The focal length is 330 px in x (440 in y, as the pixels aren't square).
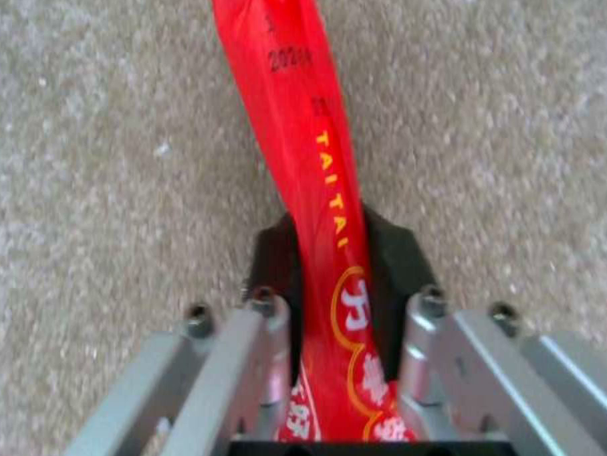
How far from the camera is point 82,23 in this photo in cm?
13.3

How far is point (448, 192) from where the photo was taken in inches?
4.97

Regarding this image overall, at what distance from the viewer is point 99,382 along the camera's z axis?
0.134m

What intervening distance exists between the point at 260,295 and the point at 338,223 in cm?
3.3

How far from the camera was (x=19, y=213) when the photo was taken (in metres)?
0.135

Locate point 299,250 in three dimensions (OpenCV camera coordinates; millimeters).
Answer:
(-1, 5, 101)

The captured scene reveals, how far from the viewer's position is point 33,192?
13.4 cm

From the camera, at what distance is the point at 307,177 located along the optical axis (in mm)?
101

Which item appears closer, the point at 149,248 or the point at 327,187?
the point at 327,187

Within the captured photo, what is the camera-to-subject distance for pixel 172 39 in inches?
5.18

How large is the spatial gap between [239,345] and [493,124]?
0.377 feet

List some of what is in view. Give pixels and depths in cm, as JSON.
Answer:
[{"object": "wrapper", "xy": [301, 122], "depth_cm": 9.9}]

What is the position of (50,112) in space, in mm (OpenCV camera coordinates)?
(-105, -36, 134)

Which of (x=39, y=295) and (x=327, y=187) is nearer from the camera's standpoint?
(x=327, y=187)

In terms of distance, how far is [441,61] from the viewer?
0.126m

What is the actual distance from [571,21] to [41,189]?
21.7cm

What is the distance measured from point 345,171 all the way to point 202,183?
0.201 ft

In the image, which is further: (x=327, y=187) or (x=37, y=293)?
(x=37, y=293)
